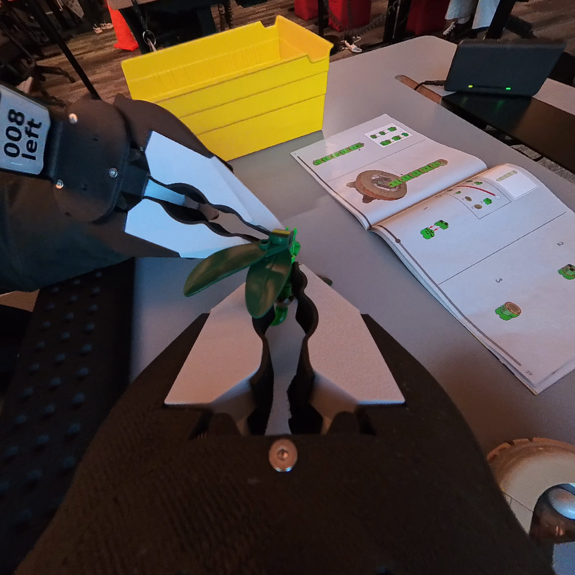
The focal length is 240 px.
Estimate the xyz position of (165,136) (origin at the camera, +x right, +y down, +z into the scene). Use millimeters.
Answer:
(-71, -88, 140)

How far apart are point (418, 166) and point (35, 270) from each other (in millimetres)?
457

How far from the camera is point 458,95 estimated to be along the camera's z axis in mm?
398

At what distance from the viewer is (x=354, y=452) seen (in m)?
0.051

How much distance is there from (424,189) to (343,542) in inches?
12.92

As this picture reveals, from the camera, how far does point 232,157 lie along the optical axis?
37.9 centimetres

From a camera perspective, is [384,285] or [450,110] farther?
[450,110]

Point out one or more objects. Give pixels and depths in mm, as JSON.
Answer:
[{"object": "grey table", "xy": [358, 280], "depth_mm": 240}, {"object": "open building booklet", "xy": [435, 233], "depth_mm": 241}, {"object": "green lego leaf sprig", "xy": [268, 280], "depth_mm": 90}, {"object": "yellow bin", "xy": [230, 93], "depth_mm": 307}]

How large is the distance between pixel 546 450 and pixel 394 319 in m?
0.114

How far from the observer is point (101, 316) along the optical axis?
231mm

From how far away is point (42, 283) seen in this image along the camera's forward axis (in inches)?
10.30

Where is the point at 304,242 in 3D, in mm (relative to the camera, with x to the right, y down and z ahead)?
(19, -51, 274)

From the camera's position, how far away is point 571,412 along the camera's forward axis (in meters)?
0.163

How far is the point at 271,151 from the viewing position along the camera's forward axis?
15.07 inches

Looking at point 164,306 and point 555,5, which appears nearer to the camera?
point 164,306

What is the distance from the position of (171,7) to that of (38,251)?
1.498m

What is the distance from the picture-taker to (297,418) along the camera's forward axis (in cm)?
18.3

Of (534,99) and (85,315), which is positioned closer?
(85,315)
